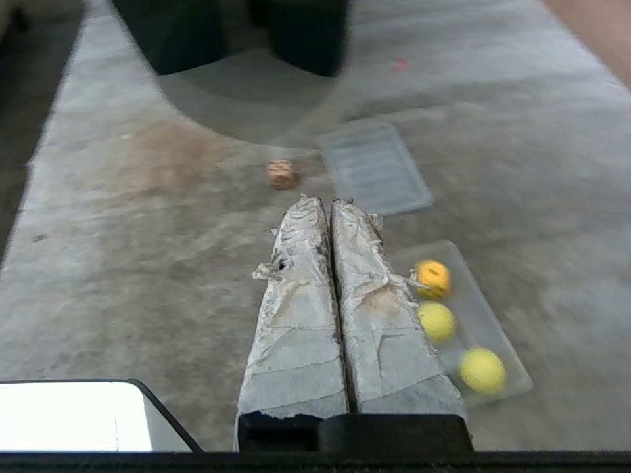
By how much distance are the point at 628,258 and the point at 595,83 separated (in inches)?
22.25

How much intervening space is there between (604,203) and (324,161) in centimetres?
60.1

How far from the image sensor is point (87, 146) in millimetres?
1084

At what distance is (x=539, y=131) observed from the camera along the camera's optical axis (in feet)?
3.440

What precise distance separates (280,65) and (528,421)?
108.2 centimetres

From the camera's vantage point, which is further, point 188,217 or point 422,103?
point 422,103

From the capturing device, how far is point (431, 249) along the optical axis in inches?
31.10

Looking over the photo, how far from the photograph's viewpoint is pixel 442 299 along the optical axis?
2.578 ft

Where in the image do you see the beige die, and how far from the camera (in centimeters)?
(282,173), 93.2 centimeters

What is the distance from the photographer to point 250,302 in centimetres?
80.2

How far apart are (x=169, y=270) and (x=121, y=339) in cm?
16.2

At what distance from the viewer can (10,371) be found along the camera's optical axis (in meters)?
0.739

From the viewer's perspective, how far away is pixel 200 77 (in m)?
1.236

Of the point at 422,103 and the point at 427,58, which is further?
the point at 427,58

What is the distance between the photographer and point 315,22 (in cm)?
107.7

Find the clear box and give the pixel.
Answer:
(478,316)

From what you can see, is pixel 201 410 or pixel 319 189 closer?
pixel 201 410

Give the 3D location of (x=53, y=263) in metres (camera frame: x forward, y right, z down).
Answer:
(0.872, -0.568, 0.058)

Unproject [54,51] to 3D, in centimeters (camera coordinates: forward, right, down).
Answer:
(136.9, -88.9, -62.8)
